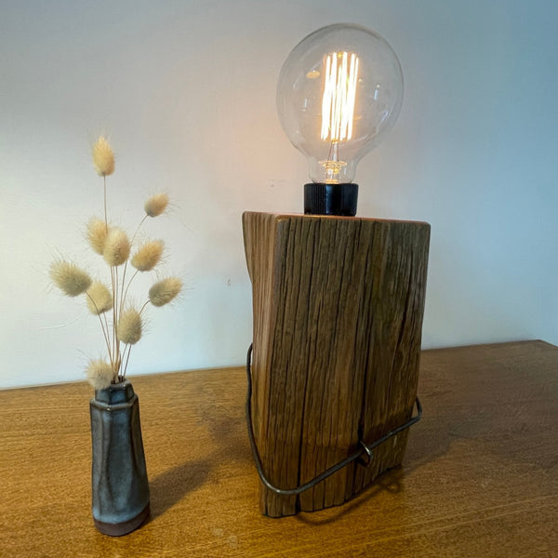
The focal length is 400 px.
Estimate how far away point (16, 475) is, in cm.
31.1
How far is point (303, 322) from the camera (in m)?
0.265
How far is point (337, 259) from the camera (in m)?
0.261
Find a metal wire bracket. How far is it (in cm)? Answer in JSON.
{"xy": [357, 456], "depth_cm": 29.6}
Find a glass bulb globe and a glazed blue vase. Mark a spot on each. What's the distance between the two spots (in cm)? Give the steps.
Glass bulb globe: at (338, 99), depth: about 33.9 cm
Glazed blue vase: at (117, 460), depth: about 25.4 cm
Difference in the image plane: about 30.6 cm
Depth difference = 33.9 - 25.4 = 8.5 cm
Total distance = sqrt(difference in the image plane^2 + depth difference^2) = sqrt(30.6^2 + 8.5^2) = 31.8 cm
